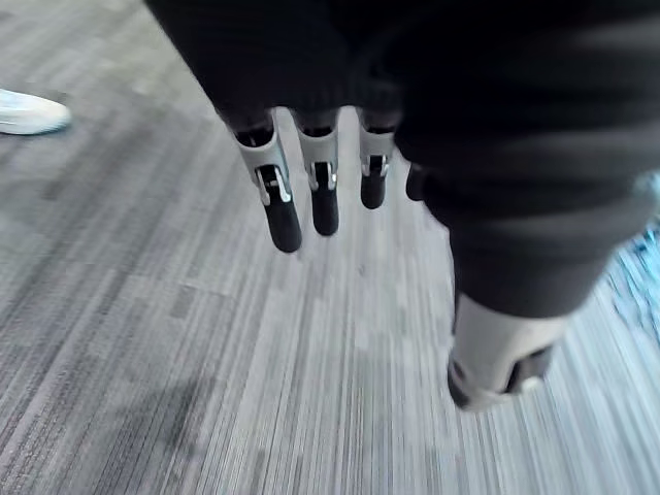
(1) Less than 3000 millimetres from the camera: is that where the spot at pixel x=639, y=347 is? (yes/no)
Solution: yes
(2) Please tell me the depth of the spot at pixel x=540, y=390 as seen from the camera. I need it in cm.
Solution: 86.1 centimetres
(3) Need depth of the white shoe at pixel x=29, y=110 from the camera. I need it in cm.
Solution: 69.2 centimetres
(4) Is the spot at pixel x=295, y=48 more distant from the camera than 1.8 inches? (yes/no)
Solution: yes
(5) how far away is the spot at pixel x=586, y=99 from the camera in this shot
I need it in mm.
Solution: 60 millimetres
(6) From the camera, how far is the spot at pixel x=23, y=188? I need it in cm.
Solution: 60.4 centimetres
